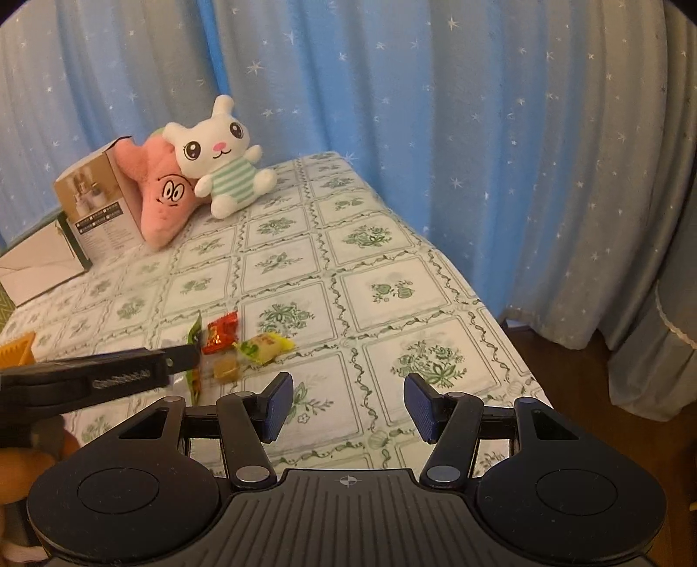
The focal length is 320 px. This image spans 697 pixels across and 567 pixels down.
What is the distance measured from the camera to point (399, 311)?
278mm

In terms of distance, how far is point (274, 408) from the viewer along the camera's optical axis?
3.95 inches

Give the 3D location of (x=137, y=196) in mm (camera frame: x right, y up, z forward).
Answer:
(-365, 184, 462)

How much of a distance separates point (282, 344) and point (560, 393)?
106.1 cm

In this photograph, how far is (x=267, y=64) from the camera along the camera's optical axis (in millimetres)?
495

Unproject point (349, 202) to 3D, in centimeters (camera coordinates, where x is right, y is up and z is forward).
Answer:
(0.3, 13.5, 42.9)

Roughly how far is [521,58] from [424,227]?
0.509 metres

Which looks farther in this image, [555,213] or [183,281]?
[555,213]

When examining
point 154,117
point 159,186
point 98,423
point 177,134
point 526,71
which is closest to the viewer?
point 98,423

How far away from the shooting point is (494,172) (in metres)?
0.659

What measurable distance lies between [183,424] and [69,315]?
494mm

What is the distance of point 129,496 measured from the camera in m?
0.043

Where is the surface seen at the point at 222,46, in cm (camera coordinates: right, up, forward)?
(-24.0, 49.4, 45.3)

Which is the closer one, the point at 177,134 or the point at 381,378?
the point at 381,378

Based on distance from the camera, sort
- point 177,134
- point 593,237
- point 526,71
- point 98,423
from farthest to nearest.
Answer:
1. point 593,237
2. point 526,71
3. point 177,134
4. point 98,423

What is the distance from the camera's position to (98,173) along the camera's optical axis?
0.388 meters

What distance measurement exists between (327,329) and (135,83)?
30.07 inches

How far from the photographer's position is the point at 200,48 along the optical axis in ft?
1.467

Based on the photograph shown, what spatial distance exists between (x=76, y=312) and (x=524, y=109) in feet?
3.187

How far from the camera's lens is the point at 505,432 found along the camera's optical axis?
0.268ft

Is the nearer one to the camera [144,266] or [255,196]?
[144,266]

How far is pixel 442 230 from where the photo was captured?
2.659ft

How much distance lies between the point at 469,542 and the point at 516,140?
824 mm
